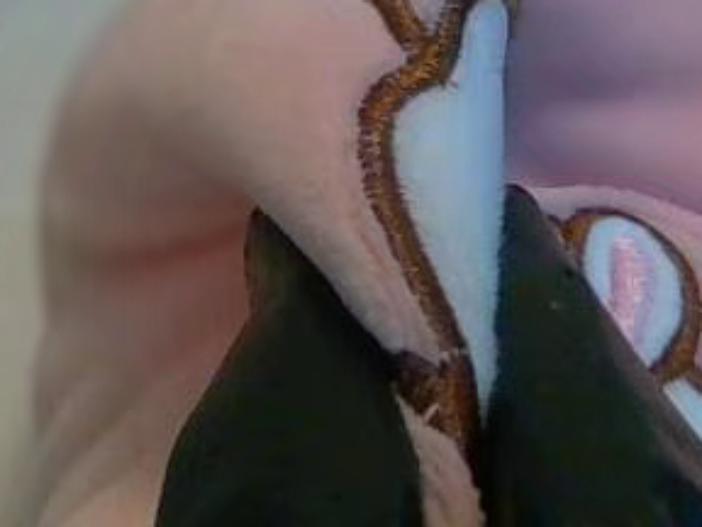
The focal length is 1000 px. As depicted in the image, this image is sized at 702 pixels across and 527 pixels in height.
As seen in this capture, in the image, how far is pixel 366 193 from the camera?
6.7 cm

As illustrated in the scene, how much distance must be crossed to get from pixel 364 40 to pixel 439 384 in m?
0.028

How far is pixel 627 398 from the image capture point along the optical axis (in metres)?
0.062

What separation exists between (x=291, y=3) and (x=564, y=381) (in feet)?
0.120

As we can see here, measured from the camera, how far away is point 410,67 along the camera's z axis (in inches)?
2.97

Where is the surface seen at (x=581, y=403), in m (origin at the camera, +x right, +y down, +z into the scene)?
(0.014, 0.008, 0.062)

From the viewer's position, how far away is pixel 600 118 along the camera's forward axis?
0.115m

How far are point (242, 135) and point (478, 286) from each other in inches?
0.81

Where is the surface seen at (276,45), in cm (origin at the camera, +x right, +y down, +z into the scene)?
(-0.6, -1.7, 7.5)

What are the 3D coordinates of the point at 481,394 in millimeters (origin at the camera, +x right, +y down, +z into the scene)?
(8, 8, 64)

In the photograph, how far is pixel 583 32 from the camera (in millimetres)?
111

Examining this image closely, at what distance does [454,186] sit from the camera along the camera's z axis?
7.0 cm

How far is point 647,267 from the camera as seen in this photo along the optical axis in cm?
10.3

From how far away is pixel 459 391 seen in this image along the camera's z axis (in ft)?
0.210

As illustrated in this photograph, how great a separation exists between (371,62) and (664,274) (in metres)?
0.045

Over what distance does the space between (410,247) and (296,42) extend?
20 mm

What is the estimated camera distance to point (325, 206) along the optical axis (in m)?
0.067
